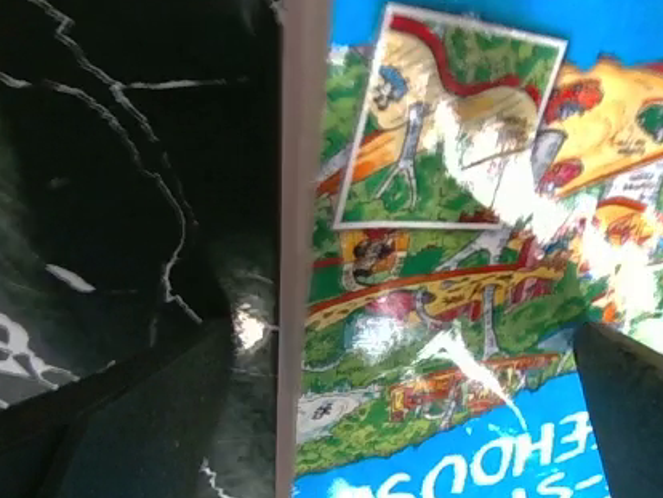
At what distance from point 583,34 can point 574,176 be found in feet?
0.10

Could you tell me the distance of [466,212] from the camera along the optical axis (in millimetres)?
118

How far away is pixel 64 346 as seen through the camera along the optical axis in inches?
5.91

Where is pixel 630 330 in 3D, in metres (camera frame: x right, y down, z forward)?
(0.075, 0.021, 0.150)

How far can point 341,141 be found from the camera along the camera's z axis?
0.329 feet

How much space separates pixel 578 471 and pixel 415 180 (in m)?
0.11

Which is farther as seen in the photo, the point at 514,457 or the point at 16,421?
the point at 514,457

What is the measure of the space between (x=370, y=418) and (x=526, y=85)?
7.8 centimetres

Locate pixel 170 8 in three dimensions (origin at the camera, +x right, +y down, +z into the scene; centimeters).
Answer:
(-3.0, -4.5, 12.1)

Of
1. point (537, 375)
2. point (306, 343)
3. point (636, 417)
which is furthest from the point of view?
point (537, 375)

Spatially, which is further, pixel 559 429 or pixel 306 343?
pixel 559 429

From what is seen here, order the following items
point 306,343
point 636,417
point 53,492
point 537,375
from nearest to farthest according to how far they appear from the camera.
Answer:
point 53,492 < point 636,417 < point 306,343 < point 537,375

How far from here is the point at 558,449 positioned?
164 millimetres

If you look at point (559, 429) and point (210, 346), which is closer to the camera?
point (210, 346)

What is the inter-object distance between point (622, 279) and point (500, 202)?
0.04 metres

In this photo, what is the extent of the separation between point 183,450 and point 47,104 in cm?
7.1

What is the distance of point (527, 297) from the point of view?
0.14 m

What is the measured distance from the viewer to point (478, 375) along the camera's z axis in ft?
0.47

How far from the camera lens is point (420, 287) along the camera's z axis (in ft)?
0.41

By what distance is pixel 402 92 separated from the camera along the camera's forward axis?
10.0cm

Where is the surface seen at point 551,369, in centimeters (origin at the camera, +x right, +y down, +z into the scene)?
(5.4, 3.0, 14.9)

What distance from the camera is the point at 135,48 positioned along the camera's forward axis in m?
0.12

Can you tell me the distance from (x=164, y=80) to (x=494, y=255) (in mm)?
75
